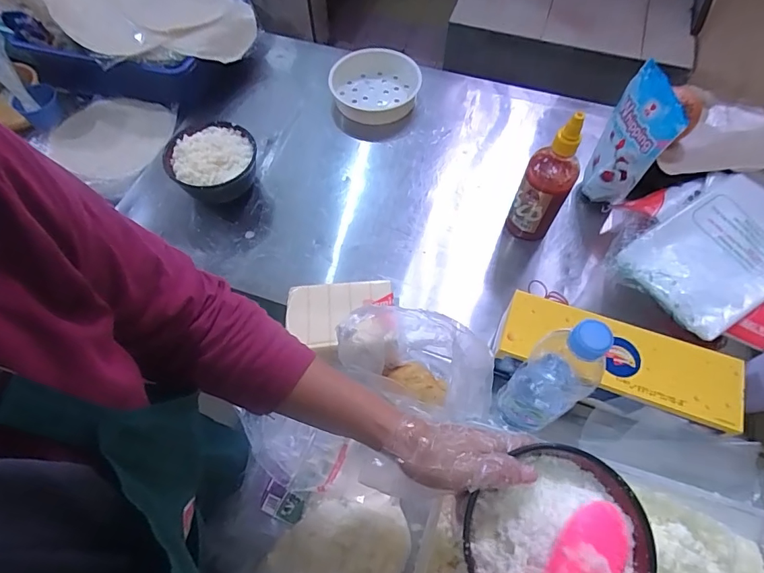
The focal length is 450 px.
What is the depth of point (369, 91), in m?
0.83
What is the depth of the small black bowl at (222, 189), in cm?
74.0
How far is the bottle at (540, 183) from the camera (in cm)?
63.9
